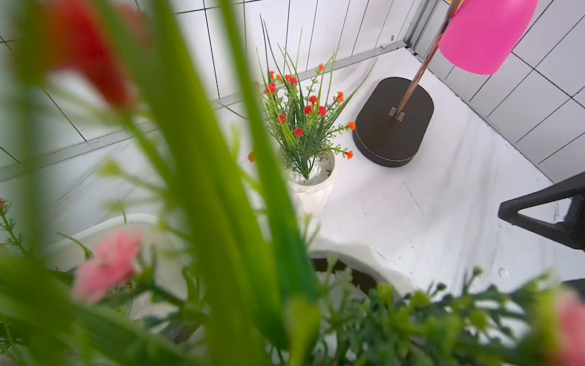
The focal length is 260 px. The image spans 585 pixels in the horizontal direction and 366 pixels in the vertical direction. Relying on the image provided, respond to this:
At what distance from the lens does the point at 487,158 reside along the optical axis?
45.3 centimetres

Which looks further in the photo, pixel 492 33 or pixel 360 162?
pixel 360 162

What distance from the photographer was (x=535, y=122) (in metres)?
0.491

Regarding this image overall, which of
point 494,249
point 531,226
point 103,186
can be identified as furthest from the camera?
point 494,249

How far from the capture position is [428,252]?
0.355m

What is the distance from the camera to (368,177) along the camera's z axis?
0.401 meters

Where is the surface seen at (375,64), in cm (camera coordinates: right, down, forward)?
(18.2, -24.0, 54.0)

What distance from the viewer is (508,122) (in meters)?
0.532

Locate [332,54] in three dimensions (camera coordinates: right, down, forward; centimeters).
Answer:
(8.8, -25.8, 53.9)

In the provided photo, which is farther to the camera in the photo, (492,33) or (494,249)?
(494,249)

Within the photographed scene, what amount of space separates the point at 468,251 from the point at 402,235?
100mm

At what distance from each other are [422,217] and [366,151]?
0.126m

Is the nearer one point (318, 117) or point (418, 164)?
point (318, 117)

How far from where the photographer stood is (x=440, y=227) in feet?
1.231

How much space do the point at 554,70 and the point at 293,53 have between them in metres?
0.479

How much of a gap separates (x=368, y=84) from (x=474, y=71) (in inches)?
8.73

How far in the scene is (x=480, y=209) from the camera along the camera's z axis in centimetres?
39.9

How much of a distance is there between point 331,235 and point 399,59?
1.420 feet

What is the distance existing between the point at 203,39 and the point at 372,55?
1.189 ft

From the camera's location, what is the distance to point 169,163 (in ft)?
0.258

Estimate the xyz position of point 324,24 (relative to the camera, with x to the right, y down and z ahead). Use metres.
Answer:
(0.062, -0.280, 0.472)

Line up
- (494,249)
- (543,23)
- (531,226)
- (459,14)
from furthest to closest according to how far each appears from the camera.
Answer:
(543,23), (494,249), (459,14), (531,226)

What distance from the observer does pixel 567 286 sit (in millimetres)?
149
